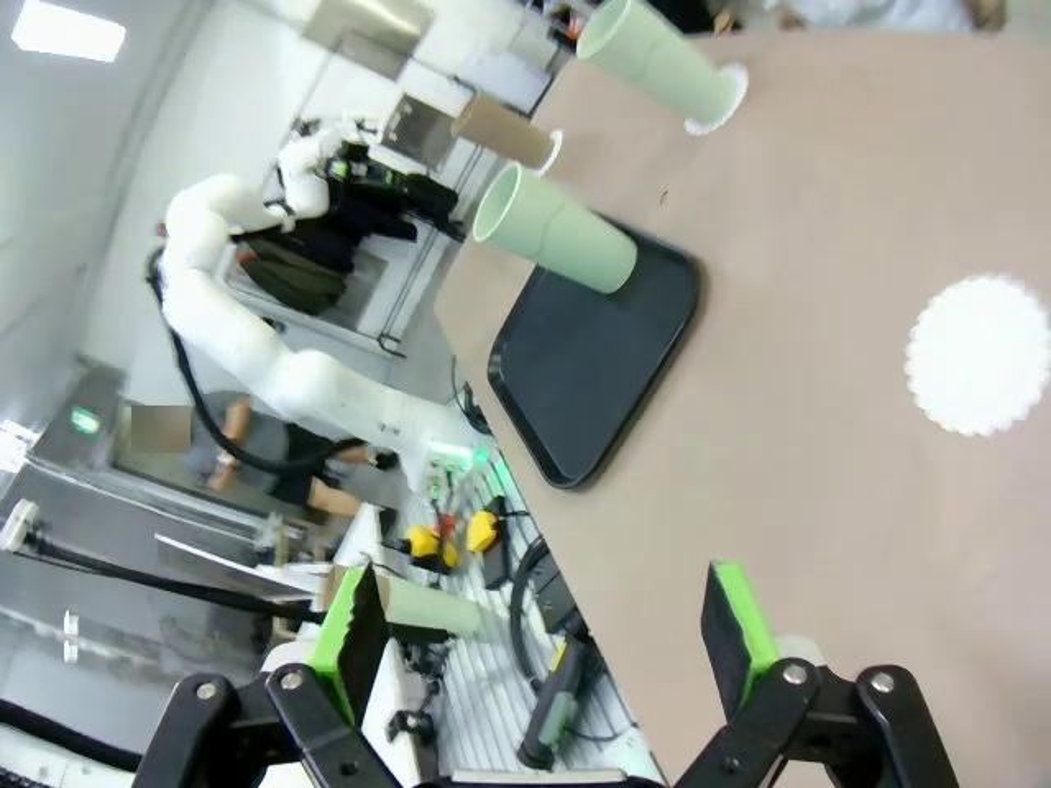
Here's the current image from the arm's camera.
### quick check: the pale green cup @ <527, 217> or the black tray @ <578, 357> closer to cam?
pale green cup

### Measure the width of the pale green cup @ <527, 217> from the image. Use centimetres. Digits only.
7.3

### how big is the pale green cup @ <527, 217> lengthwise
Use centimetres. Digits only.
17.2

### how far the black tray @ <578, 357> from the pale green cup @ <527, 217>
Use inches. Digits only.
6.8

